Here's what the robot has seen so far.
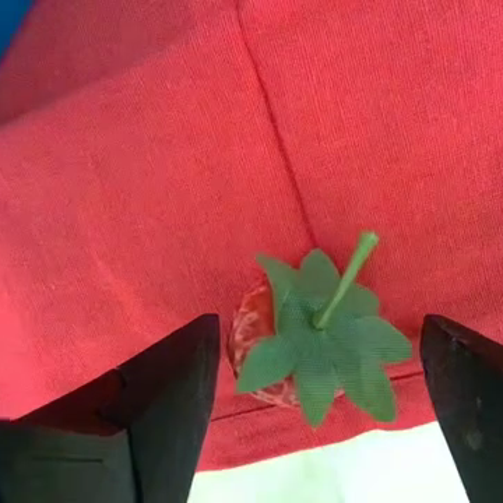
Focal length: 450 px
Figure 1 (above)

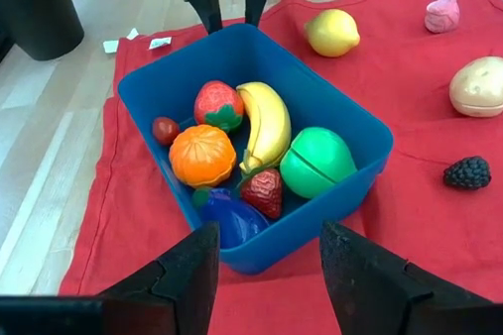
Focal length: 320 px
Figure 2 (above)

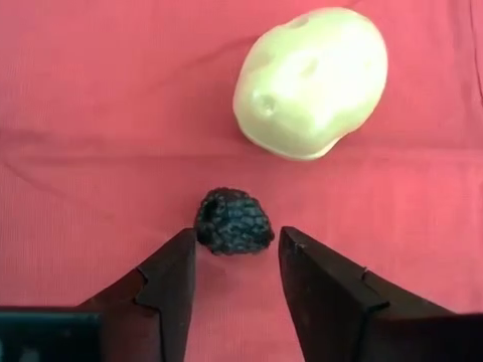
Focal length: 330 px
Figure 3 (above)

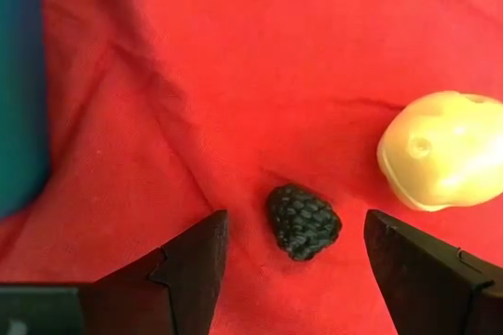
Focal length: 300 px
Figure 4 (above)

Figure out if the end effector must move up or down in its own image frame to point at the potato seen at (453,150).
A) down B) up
B
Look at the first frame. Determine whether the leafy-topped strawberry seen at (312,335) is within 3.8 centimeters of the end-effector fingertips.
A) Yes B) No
A
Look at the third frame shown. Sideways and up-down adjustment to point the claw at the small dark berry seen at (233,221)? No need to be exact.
0 centimeters right, then 1 centimeter up
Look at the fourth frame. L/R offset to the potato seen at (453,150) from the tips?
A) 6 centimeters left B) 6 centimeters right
B
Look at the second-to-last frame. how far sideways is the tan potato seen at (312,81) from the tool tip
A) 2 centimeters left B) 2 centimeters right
B
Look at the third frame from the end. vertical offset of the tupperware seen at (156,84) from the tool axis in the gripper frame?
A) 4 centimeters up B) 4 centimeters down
A
